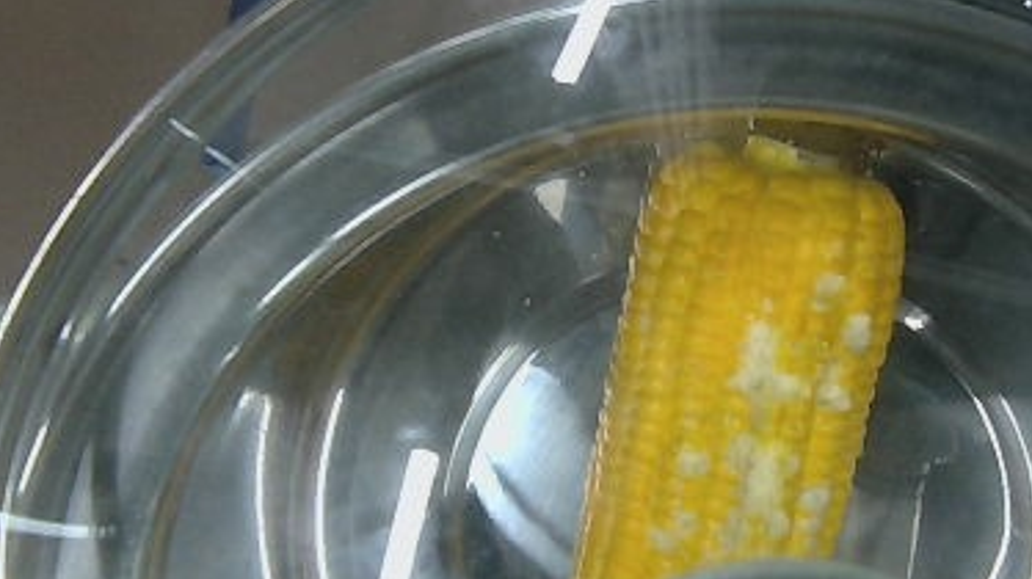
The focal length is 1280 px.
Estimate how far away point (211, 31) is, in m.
0.31
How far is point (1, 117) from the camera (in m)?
0.32
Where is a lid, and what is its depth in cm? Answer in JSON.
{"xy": [448, 106], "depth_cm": 19.5}
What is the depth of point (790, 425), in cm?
23.0
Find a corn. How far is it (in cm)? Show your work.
Location: (760, 299)
Endpoints: (611, 375), (866, 425)
Span in the image = sqrt((866 - 611)^2 + (425 - 375)^2) = 260 px
Actual span: about 4.9 cm
Depth = focal length * actual span / span in the image = 1280 * 4.9 / 260 = 24.1 cm
